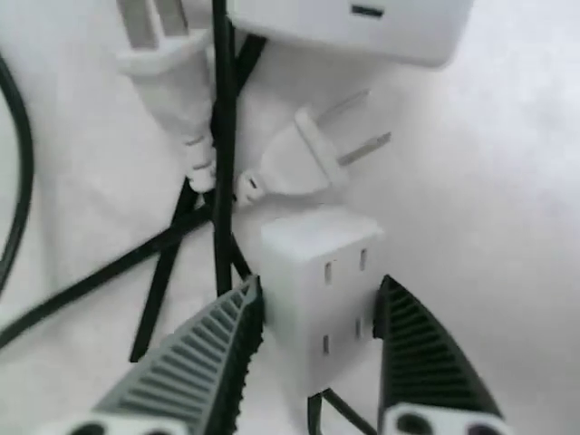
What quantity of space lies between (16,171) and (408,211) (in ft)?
0.373

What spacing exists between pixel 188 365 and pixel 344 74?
0.262 ft

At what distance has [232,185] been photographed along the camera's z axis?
11.5 centimetres

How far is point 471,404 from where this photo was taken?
78 millimetres

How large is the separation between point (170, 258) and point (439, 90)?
3.55 inches

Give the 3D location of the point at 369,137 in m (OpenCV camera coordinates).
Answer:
(0.021, -0.022, 0.112)

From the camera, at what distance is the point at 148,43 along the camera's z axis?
0.285ft

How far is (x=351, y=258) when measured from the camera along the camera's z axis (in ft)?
0.330

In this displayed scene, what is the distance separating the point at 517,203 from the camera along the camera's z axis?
11.8 centimetres

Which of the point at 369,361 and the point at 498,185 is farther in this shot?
the point at 369,361

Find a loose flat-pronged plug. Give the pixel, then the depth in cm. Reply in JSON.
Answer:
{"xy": [312, 158], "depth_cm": 10.8}

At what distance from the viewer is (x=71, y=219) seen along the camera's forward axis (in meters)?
0.123

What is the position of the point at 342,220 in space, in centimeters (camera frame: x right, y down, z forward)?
(1.4, 0.1, 10.8)

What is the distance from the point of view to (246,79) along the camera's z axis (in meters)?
0.107

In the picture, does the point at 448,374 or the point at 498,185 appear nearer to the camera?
the point at 448,374

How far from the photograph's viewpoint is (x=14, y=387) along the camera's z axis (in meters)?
0.147

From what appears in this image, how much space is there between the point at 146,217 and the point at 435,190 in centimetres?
8.5
